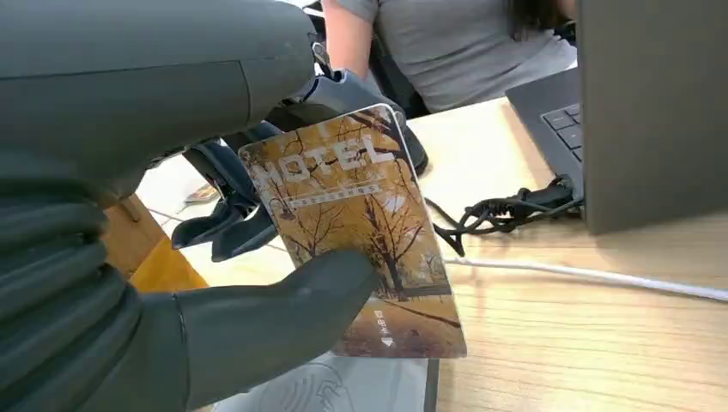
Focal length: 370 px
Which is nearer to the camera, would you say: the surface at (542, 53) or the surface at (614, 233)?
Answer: Pretty sure it's the surface at (614, 233).
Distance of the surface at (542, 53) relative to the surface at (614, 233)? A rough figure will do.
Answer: They're about 517 mm apart.
